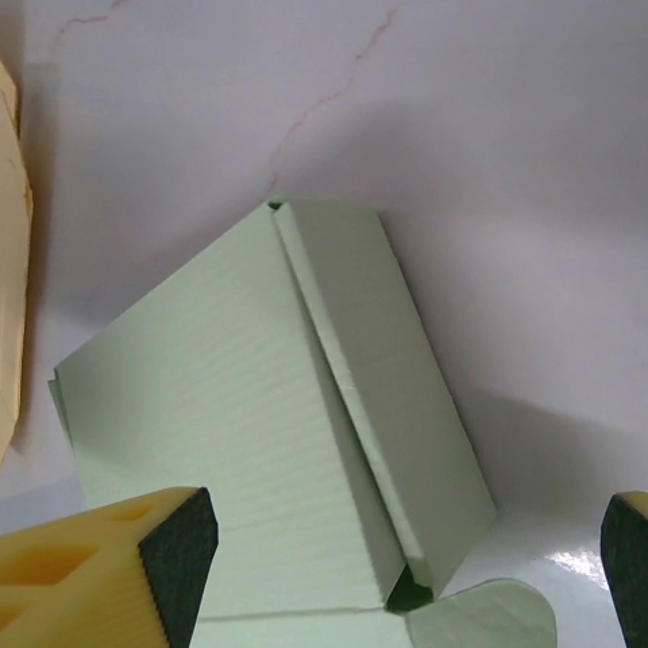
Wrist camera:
Measured along the approach axis, the fingertips are short of the pale green paper box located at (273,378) by 4.6 cm.
Relative to the jaws, the side-to-side position of the pale green paper box is 3.5 cm left.
